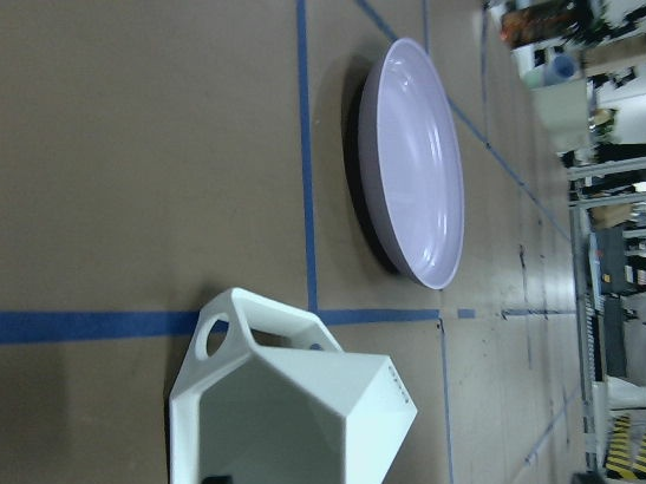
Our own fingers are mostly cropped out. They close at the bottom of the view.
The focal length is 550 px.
I want to touch the plate at pixel (x=410, y=159). How should I move, in my own frame?
1) right 2.9 cm; down 13.2 cm; forward 32.3 cm
2) right 2.9 cm; up 13.2 cm; forward 32.3 cm
3) left 2.9 cm; down 13.2 cm; forward 32.3 cm
4) left 2.9 cm; up 13.2 cm; forward 32.3 cm
2

